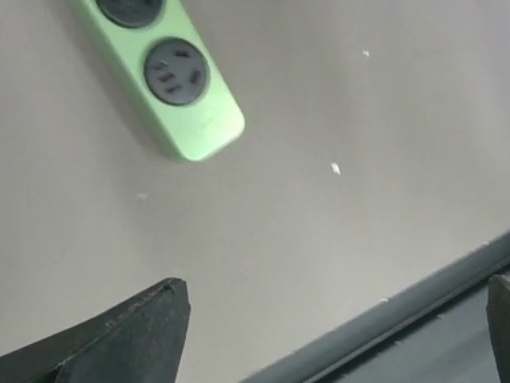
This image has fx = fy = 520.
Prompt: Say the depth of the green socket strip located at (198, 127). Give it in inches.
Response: 11.5 inches.

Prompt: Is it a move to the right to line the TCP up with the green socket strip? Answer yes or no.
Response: No.

